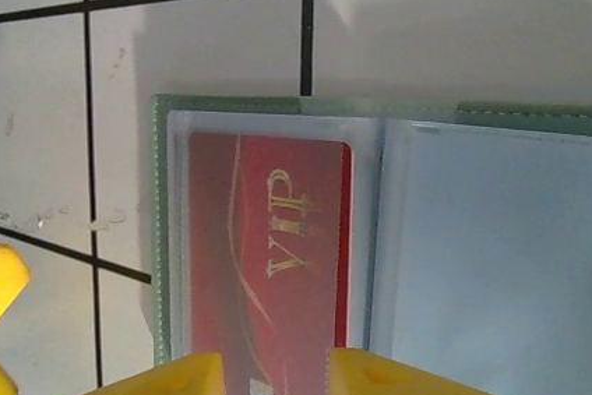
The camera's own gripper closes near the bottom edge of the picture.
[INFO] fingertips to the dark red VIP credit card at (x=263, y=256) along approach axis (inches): 2
